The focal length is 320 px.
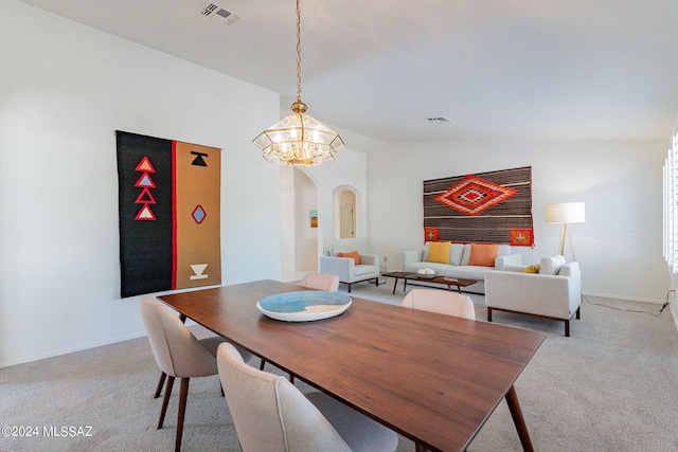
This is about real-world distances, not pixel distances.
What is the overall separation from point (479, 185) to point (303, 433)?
19.5 ft

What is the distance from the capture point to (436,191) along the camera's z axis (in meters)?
6.46

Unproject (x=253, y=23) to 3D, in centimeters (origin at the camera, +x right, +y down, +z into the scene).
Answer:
(-74, -175, 274)

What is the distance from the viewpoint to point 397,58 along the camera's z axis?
117 inches

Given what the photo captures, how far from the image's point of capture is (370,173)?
7.62 m

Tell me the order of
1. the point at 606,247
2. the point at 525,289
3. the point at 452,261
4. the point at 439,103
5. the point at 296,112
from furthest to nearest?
the point at 452,261 → the point at 606,247 → the point at 439,103 → the point at 525,289 → the point at 296,112

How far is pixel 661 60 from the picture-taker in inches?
90.9

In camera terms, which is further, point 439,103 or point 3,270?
point 439,103

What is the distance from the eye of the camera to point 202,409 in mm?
1993

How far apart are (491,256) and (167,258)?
4.91 metres

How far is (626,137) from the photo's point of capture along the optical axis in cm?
434

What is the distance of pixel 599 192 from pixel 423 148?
10.1 ft

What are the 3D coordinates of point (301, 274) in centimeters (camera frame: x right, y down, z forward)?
(-86, 112, 729)

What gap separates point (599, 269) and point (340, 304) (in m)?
4.93

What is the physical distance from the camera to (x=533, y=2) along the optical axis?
1.94 metres

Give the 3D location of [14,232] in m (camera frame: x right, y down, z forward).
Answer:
(-2.70, 0.05, 2.64)

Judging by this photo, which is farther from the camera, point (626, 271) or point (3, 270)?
point (626, 271)

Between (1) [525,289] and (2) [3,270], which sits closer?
(2) [3,270]

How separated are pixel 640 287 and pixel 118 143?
6.80 meters

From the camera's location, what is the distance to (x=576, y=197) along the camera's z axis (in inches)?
195

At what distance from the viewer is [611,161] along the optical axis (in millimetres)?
4652

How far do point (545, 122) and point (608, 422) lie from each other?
362cm

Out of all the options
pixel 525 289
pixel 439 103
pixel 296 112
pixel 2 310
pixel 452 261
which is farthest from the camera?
pixel 452 261
